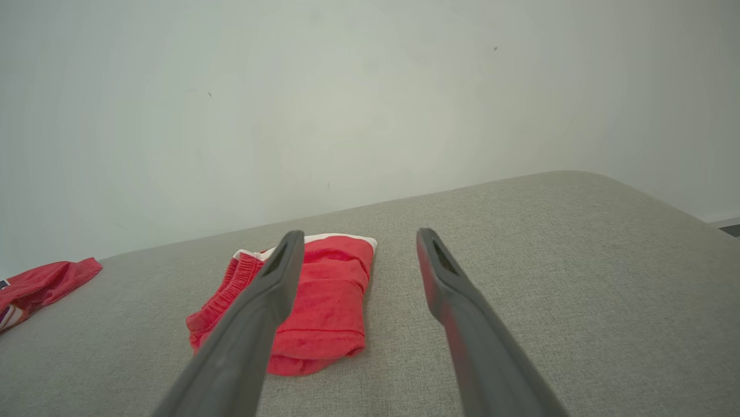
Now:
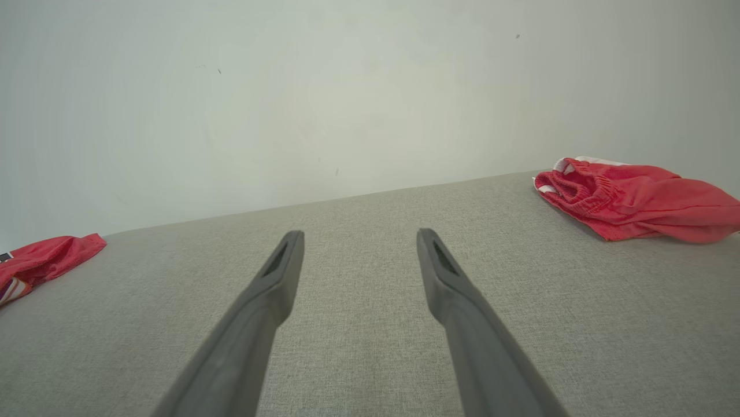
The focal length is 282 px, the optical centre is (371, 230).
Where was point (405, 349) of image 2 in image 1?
[391, 358]
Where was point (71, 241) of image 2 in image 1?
[68, 266]
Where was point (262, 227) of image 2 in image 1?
[254, 244]
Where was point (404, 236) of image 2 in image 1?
[392, 246]
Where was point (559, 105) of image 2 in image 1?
[540, 113]
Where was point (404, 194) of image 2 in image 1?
[392, 205]
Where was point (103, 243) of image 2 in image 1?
[98, 267]
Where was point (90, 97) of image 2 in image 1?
[84, 124]
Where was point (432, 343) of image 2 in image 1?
[417, 351]
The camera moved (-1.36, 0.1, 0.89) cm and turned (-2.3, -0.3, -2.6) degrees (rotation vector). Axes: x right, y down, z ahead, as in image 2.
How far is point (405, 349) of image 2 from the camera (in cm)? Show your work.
In image 1: (391, 358)
Lens distortion: small
With the camera's turn undone = (391, 358) rotated by (2.3, 0.3, 2.6) degrees = (387, 345)
Shift in x = 387 - 405 = -18 px
Pixels from centre = 387 - 371 = 16 px
Depth = (focal length * move right - pixels from centre * move ahead) / shift = (282 * (-1.36) - 16 * 0.89) / (-18) = (-383.52 - 14.24) / (-18) = -397.76 / (-18) = 22.1 cm
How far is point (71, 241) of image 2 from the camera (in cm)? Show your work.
In image 1: (68, 266)
Lens distortion: too large to triangulate
Estimated depth ~ 45.2 cm
